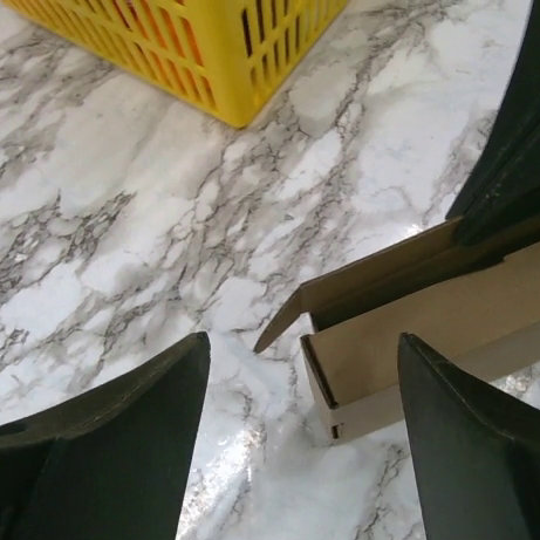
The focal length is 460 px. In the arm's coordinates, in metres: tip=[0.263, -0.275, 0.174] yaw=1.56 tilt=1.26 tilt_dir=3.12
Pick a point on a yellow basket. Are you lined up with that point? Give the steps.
Yellow basket: at (220, 55)
Spot straight below the gripper: (304, 363)
Error right in the picture ≈ -0.053 m
Error up in the picture ≈ 0.195 m
Picture right, in the arm's axes = (cos(yaw), sin(yaw)) = (cos(1.56), sin(1.56)) = (0.011, 1.000)
Picture up, in the arm's axes = (-sin(yaw), cos(yaw)) = (-1.000, 0.011)
Move = error right · picture right + error up · picture up = -0.053 · (0.011, 1.000) + 0.195 · (-1.000, 0.011) = (-0.196, -0.051) m
New position = tip + move = (0.263, -0.275) + (-0.196, -0.051) = (0.067, -0.326) m
Length of the move = √((-0.196)² + (-0.051)²) = 0.203 m
Lined up (within 0.02 m)? 0.203 ≥ 0.02, so no
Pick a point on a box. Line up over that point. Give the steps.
Box: at (497, 313)
Spot straight below the gripper: (304, 363)
Error right in the picture ≈ 0.077 m
Error up in the picture ≈ 0.021 m
Picture right, in the arm's axes = (cos(yaw), sin(yaw)) = (cos(1.56), sin(1.56)) = (0.011, 1.000)
Picture up, in the arm's axes = (-sin(yaw), cos(yaw)) = (-1.000, 0.011)
Move = error right · picture right + error up · picture up = 0.077 · (0.011, 1.000) + 0.021 · (-1.000, 0.011) = (-0.020, 0.077) m
New position = tip + move = (0.263, -0.275) + (-0.020, 0.077) = (0.243, -0.198) m
Length of the move = √((-0.020)² + 0.077²) = 0.080 m
Lined up before the move (within 0.02 m)? 0.080 ≥ 0.02, so no
